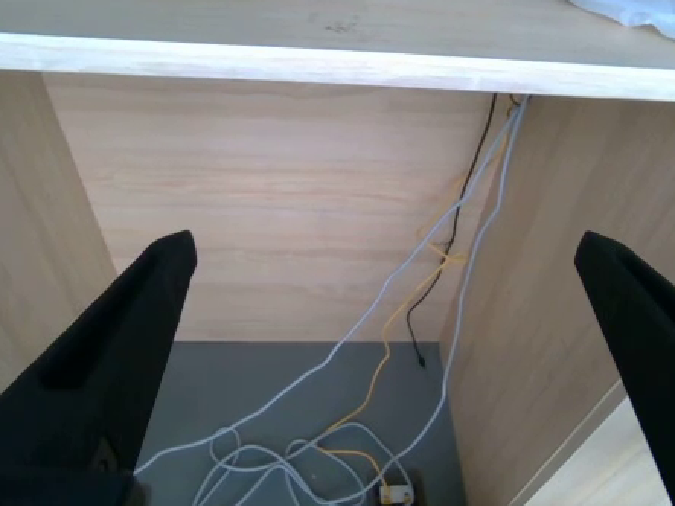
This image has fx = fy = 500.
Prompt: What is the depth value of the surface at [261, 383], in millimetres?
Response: Depth: 1222mm.

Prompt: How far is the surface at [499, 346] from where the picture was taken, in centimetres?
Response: Looks like 90.8cm.

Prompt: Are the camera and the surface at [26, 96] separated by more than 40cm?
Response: yes

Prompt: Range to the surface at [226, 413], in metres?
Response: Around 1.170m.

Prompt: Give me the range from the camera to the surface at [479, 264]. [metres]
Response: The depth is 1.014m.

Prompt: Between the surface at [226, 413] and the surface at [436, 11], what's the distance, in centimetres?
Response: I'd say 104.3cm.

